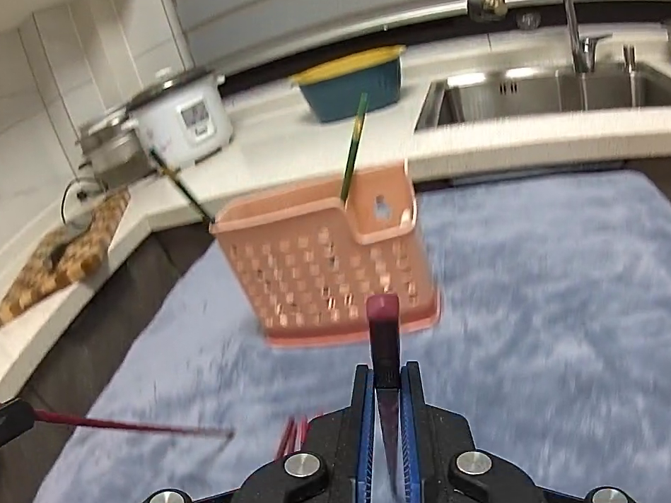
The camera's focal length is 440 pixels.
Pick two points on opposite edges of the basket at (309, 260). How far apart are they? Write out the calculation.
Physical span ~ 15.8 cm
Opposite edges: (306, 182), (343, 342)
Span in the image = sqrt((343 - 306)**2 + (342 - 182)**2) = 164 px
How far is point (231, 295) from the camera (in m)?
0.554
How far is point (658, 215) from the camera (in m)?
0.448
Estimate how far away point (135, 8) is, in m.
1.052
